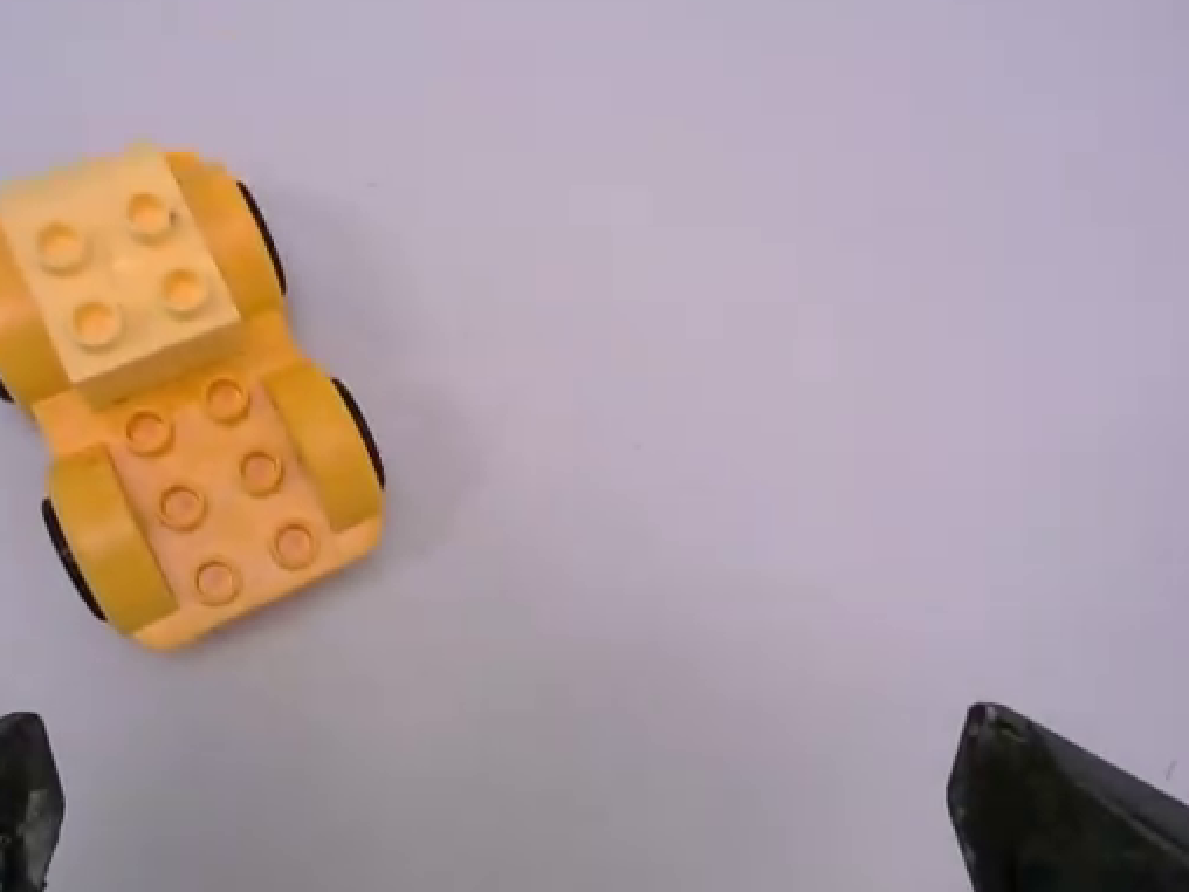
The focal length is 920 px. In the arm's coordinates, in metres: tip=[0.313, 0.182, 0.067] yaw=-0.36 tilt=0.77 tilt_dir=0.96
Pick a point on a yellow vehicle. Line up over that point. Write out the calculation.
Yellow vehicle: at (183, 403)
Going straight down, the gripper lands at: (392, 729)
Gap right in the image: about -0.046 m
Gap up in the image: about 0.062 m
Image right, in the arm's axes = (cos(yaw), sin(yaw)) = (cos(-0.36), sin(-0.36)) = (0.936, -0.352)
Image up, in the arm's axes = (-sin(yaw), cos(yaw)) = (0.352, 0.936)
Move = gap right * image right + gap up * image up = -0.046 * (0.936, -0.352) + 0.062 * (0.352, 0.936) = (-0.021, 0.074) m
Target = tip + move = (0.313, 0.182) + (-0.021, 0.074) = (0.292, 0.256) m
Length of the move = sqrt((-0.021)^2 + 0.074^2) = 0.077 m
Lined up before moving (within 0.02 m)? 0.077 >= 0.02, so no
